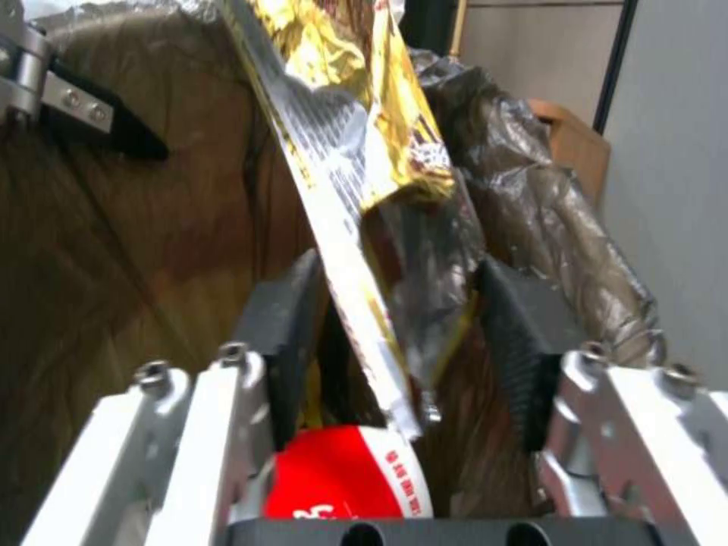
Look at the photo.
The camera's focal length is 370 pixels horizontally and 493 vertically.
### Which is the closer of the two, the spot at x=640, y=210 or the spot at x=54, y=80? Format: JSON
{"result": "spot at x=54, y=80"}

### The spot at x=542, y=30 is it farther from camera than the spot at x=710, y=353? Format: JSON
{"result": true}

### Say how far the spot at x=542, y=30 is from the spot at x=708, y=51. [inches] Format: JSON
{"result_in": 10.3}

